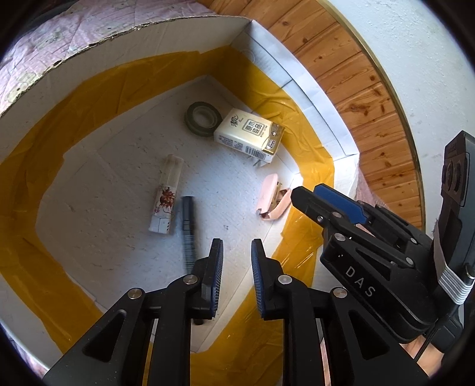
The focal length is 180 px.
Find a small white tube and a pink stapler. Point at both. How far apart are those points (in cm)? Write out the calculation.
Small white tube: at (165, 197), depth ≈ 16.5 cm
Pink stapler: at (274, 200), depth ≈ 23.1 cm
Offset across the image ≈ 11.6 cm
Depth offset = 23.1 - 16.5 = 6.6 cm
Straight-line distance = sqrt(offset across the image^2 + depth offset^2) = sqrt(11.6^2 + 6.6^2) = 13.3 cm
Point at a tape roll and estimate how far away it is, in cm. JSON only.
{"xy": [203, 118], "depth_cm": 21.1}
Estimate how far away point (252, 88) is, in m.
0.213
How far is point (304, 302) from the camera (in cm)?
6.2
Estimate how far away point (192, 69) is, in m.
0.175
